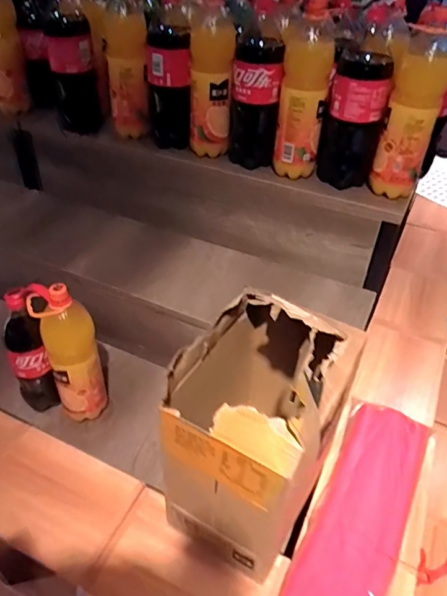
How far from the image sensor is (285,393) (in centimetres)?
95.7

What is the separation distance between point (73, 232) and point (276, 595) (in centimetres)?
89.1

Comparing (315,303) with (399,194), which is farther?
(315,303)

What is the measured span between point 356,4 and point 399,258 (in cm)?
73.7

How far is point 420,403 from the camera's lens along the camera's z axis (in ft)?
3.586

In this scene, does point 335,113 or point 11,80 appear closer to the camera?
point 335,113

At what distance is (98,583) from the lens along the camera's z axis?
2.613ft

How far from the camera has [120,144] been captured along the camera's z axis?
1.168 metres

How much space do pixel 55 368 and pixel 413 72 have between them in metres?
0.849

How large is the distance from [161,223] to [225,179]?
0.771 feet

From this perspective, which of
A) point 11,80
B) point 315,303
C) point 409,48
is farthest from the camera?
point 11,80

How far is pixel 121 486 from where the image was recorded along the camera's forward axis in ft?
3.026

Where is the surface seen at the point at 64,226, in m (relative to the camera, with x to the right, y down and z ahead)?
(-0.390, -0.175, 1.152)

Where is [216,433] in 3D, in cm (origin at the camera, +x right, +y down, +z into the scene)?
(-0.8, 17.4, 60.8)

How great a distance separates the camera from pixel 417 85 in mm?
851

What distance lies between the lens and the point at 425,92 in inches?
33.60

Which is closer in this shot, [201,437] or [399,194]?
[201,437]

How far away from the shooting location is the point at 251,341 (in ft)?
2.951

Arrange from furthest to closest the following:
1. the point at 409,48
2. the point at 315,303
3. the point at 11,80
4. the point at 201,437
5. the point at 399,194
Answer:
the point at 11,80 > the point at 315,303 > the point at 399,194 > the point at 409,48 > the point at 201,437

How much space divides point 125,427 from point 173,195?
1.838 feet

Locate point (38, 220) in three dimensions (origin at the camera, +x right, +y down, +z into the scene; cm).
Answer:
(-44.2, -18.4, 112.2)

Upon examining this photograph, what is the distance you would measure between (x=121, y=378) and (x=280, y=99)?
0.704 m

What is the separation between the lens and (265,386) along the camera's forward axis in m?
0.952
